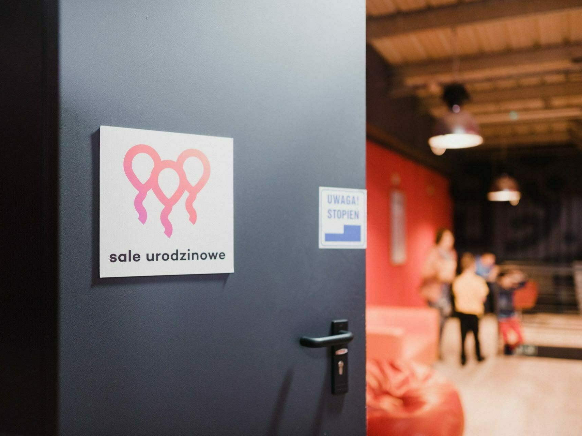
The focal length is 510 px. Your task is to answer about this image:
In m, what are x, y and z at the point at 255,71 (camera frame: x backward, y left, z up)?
(-1.52, 0.11, 0.44)

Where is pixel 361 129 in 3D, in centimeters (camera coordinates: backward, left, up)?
(-175, -24, 30)

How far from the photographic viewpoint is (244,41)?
1500 mm

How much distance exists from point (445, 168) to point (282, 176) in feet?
29.7

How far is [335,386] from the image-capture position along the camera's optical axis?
164cm

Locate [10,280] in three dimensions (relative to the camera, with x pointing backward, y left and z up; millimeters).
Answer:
(-1265, 703, -158)

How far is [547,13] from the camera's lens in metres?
4.35

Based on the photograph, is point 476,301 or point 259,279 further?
point 476,301

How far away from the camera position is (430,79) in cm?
609

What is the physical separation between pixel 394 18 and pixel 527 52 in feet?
5.89

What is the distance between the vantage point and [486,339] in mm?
7640

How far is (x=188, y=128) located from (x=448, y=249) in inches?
222

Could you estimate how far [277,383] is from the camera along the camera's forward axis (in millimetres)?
1531

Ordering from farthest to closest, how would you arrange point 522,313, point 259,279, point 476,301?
point 522,313 → point 476,301 → point 259,279

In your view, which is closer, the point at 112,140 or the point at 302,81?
the point at 112,140

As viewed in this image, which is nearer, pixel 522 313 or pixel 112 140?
pixel 112 140

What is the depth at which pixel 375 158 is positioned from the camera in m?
6.52

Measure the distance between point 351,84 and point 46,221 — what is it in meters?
1.06

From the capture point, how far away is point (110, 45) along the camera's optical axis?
128 centimetres

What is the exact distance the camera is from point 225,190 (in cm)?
144

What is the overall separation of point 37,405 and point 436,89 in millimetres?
5369

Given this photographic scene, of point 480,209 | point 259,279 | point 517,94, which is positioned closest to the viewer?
point 259,279

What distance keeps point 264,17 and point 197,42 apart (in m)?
0.25
